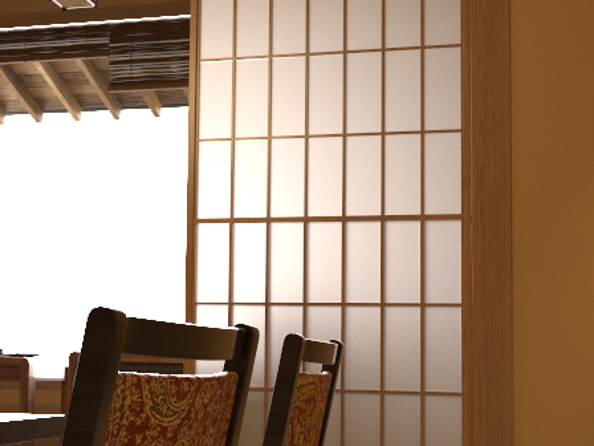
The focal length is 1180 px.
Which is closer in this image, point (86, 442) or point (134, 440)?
point (86, 442)

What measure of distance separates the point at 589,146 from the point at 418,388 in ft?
10.7

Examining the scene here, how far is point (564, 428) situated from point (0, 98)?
522 cm

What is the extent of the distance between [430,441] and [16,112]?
3635mm

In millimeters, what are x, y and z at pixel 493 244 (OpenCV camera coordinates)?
(641, 73, 3983)

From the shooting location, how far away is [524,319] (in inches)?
155

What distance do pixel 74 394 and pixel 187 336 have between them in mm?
191

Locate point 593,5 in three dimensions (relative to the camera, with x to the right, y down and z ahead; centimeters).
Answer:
(96, -71, 403)

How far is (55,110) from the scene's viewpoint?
810cm

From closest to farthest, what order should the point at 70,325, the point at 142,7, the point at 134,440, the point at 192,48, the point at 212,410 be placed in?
1. the point at 134,440
2. the point at 212,410
3. the point at 192,48
4. the point at 142,7
5. the point at 70,325

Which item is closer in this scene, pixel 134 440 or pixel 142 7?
pixel 134 440

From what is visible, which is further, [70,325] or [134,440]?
[70,325]

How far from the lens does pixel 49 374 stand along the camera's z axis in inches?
200

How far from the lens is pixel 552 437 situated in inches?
153

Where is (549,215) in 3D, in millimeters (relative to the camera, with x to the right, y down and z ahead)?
(816, -22, 3972)

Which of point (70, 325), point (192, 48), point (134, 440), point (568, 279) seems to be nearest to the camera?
point (134, 440)

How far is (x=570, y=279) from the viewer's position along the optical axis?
3.93m

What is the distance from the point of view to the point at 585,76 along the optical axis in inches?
158

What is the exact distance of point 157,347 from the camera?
4.13 feet

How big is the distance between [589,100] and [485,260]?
24.3 inches

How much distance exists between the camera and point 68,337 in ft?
40.7

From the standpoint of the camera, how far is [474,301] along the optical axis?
13.0ft

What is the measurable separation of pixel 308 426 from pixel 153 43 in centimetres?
428
